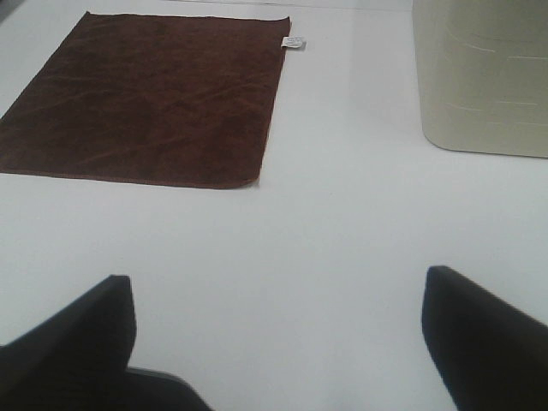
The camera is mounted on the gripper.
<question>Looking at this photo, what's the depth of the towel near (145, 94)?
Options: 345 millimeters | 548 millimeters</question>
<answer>548 millimeters</answer>
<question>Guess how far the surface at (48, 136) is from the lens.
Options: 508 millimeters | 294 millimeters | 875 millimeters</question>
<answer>508 millimeters</answer>
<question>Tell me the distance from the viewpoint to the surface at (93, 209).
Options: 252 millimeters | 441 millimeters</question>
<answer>441 millimeters</answer>
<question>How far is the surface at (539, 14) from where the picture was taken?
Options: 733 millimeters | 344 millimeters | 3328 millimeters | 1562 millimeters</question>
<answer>344 millimeters</answer>
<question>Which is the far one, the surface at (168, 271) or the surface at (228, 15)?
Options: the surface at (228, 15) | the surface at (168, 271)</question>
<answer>the surface at (228, 15)</answer>
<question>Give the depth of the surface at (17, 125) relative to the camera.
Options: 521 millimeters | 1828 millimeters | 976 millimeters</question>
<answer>521 millimeters</answer>
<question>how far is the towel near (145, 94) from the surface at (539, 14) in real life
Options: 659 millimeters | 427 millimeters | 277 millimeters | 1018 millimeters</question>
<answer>427 millimeters</answer>
